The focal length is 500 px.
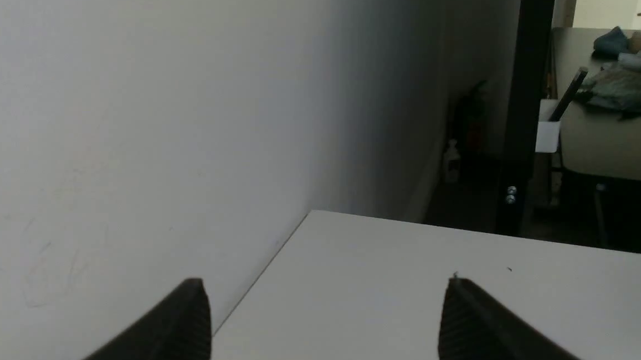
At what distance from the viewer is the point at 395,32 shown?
4.290 feet

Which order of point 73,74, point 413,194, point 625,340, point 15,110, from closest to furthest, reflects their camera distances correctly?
point 15,110
point 73,74
point 625,340
point 413,194

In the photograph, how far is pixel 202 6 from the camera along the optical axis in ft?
1.73

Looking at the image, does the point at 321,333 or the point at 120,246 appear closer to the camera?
the point at 120,246

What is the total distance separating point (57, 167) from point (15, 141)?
0.134 ft

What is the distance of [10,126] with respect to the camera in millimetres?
342

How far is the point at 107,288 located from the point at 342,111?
2.086 ft

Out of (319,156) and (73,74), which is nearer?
(73,74)

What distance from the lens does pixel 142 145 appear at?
1.533ft

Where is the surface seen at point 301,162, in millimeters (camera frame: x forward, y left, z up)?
(832, 32, 29)

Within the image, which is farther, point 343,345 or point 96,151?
point 343,345

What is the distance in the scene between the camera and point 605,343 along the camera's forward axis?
0.56m

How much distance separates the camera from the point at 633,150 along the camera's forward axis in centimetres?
129.6

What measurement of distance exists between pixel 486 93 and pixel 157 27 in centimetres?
222.1

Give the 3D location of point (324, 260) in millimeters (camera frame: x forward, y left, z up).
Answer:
(743, -6, -121)

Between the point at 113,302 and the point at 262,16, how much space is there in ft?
1.28

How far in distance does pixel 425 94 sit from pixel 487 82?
74.2 cm

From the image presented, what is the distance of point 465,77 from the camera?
2.38 m

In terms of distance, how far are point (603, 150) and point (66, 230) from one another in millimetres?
1311

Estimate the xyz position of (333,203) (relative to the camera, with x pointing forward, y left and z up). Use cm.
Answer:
(102.4, -2.7, -4.8)

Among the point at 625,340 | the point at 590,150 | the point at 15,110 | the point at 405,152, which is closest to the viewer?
the point at 15,110

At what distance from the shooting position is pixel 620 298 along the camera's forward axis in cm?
62.7

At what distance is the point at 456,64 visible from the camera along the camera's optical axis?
2.33 metres
